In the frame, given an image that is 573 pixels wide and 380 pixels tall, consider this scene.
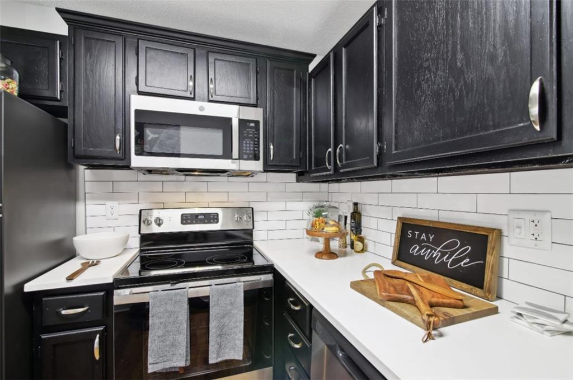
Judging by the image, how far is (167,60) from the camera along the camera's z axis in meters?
1.58

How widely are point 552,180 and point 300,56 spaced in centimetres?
155

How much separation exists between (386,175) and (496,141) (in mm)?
627

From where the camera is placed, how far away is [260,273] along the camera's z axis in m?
1.54

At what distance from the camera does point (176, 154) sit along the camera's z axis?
5.05ft

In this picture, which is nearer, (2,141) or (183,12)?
(2,141)

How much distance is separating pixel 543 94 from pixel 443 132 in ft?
0.85

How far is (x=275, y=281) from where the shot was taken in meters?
1.56

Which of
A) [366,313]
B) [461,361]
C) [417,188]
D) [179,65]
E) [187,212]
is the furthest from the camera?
[187,212]

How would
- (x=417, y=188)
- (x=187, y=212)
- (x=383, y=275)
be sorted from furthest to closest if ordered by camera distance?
(x=187, y=212) → (x=417, y=188) → (x=383, y=275)

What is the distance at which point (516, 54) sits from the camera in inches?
24.3

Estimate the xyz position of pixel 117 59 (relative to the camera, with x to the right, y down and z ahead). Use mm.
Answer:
(-995, -772, 1502)

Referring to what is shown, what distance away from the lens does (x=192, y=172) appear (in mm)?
1811

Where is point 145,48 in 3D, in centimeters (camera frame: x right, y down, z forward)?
(-85, -86, 154)

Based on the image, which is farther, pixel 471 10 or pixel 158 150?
pixel 158 150

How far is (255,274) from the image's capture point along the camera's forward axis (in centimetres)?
153

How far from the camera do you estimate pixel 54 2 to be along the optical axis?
5.05ft

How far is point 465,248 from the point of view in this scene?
105 cm

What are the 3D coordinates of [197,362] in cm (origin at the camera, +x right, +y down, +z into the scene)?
(-50, 96, 142)

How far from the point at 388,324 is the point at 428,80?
819mm

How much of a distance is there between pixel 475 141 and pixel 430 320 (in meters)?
0.52

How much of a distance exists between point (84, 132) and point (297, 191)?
1510mm

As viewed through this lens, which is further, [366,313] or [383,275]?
[383,275]
